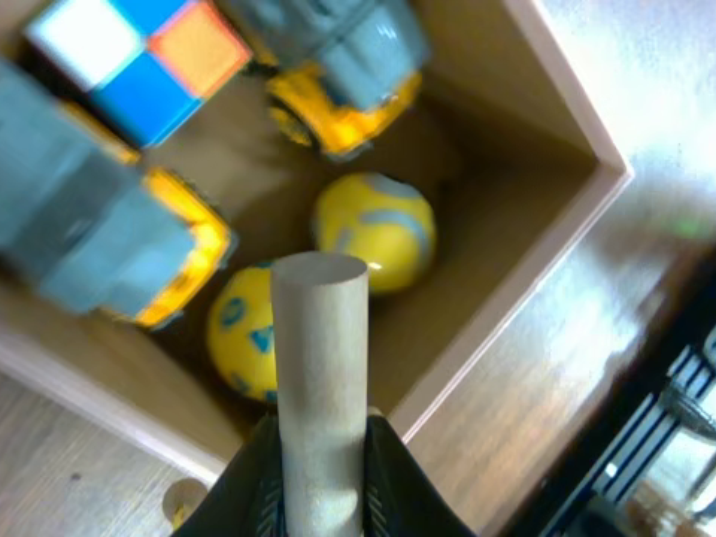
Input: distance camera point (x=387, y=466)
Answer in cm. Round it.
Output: About 7 centimetres
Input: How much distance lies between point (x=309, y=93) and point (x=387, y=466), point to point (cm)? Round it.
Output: About 16 centimetres
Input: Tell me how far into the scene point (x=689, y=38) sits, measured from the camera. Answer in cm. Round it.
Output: About 33 centimetres
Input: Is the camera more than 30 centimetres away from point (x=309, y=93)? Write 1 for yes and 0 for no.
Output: 0
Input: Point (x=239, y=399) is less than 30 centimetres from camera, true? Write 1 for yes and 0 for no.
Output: 1
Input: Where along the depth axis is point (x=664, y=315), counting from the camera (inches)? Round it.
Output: About 15 inches
